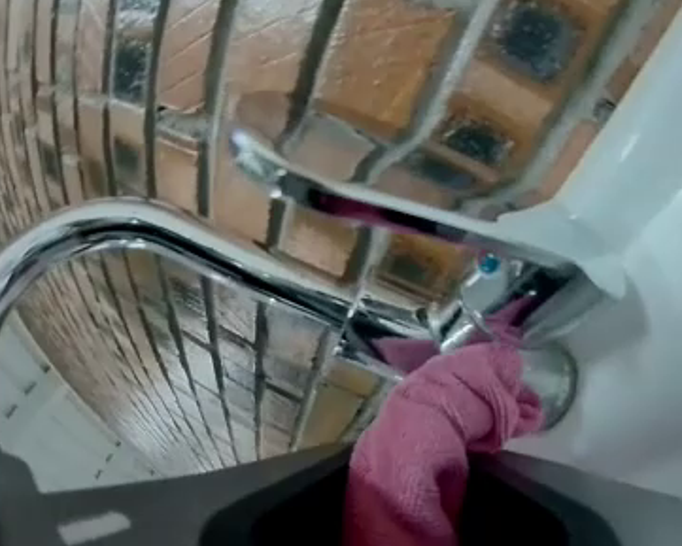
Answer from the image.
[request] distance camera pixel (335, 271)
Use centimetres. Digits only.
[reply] 20.1
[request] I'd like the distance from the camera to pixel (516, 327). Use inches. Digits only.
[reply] 3.3
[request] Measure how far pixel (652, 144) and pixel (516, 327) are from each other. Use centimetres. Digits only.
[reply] 9.9
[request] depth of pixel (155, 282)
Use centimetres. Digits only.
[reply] 30.4
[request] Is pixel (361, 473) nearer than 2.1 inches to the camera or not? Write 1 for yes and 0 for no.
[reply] 0
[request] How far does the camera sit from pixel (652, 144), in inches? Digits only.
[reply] 2.7
